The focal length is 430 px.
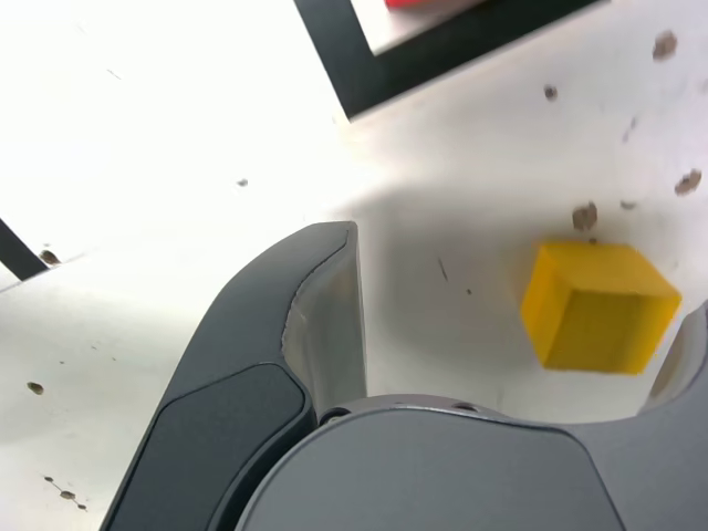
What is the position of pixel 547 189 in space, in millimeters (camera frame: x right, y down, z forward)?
(81, -32, 178)

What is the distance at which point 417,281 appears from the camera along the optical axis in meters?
0.205

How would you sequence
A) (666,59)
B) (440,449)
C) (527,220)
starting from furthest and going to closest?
1. (527,220)
2. (666,59)
3. (440,449)

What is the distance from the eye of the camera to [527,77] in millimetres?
157

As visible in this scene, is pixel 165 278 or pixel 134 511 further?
pixel 165 278

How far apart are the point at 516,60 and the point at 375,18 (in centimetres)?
5.2

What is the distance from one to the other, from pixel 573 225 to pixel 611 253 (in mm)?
19

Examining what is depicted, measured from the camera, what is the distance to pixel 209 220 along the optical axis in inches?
7.69

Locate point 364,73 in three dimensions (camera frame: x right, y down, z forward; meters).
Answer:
(0.005, -0.071, 0.160)

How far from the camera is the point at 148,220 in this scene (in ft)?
0.648

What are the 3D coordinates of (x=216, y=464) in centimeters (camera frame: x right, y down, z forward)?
(-1.9, 2.8, 6.1)

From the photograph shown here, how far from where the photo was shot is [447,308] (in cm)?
21.2

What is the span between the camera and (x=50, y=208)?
198 mm

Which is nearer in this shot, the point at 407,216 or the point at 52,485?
the point at 407,216

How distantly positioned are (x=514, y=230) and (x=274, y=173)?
10.7 centimetres

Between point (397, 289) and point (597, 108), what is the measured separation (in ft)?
0.361

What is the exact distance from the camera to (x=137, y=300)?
222 millimetres

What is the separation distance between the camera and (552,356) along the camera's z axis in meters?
0.172

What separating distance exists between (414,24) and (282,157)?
0.070 metres

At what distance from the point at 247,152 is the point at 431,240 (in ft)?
0.289

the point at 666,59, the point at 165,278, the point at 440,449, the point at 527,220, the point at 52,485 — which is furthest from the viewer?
the point at 52,485

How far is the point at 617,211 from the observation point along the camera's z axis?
181mm

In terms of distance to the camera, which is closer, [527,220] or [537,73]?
[537,73]
